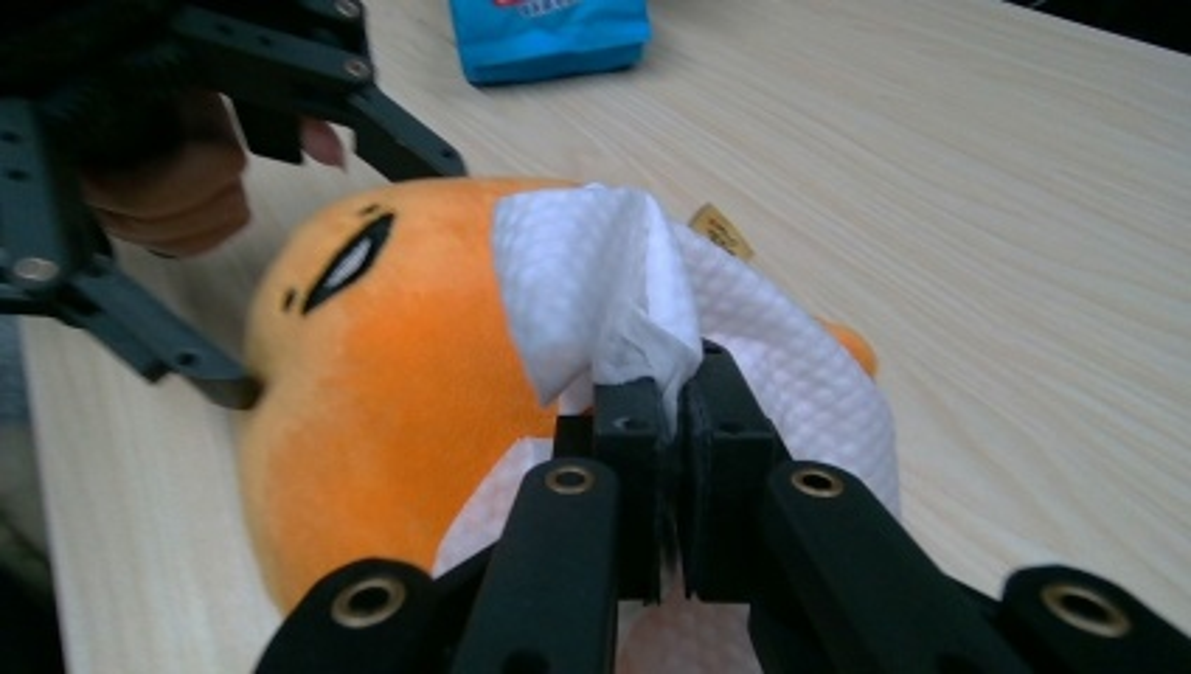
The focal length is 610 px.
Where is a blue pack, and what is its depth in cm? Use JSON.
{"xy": [526, 40], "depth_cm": 34.2}
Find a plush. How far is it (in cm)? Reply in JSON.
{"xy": [400, 405], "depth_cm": 10.5}
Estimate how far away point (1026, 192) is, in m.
0.282
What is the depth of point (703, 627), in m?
0.085
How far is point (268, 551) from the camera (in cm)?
11.5
